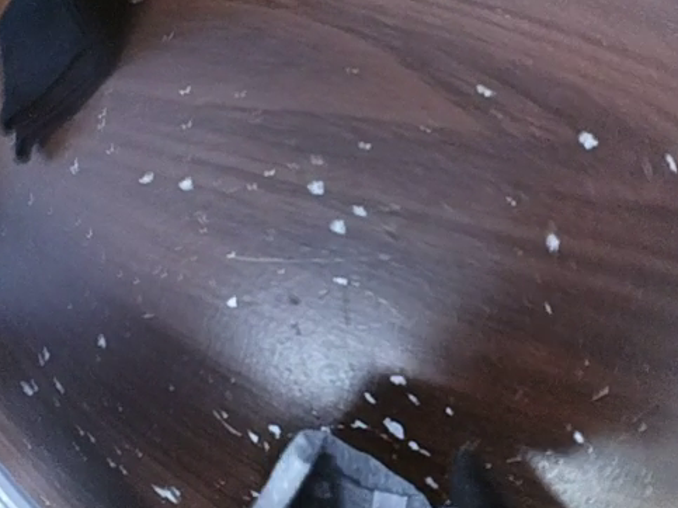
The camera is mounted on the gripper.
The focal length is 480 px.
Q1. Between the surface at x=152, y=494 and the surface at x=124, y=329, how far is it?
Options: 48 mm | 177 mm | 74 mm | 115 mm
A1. 74 mm

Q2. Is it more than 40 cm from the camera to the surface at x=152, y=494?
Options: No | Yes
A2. No

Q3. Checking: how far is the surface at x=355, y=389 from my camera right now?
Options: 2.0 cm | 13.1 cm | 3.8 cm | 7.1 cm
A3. 13.1 cm

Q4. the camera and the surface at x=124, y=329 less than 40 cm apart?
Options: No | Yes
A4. Yes

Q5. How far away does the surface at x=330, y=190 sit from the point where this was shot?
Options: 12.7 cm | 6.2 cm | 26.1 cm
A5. 12.7 cm

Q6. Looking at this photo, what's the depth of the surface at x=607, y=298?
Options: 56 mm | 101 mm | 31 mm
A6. 101 mm

